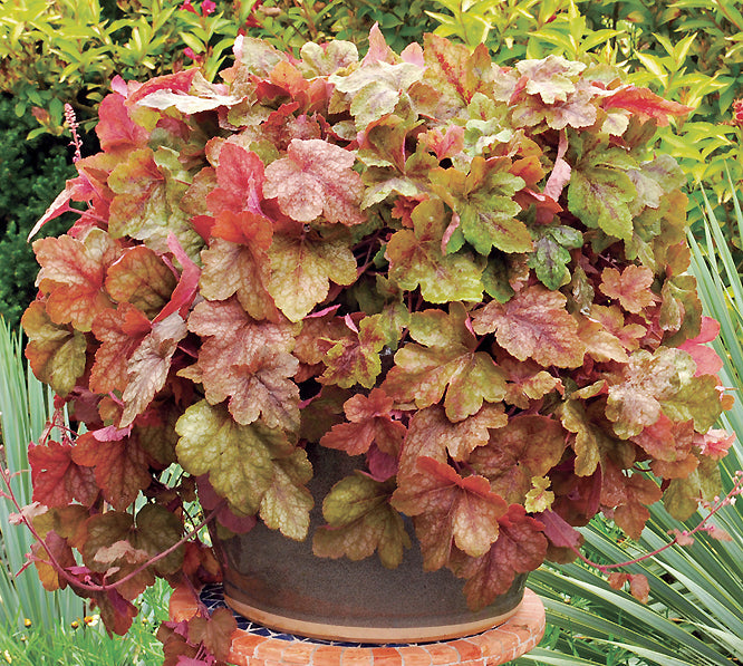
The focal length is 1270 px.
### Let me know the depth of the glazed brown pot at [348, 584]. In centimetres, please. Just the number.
129.0

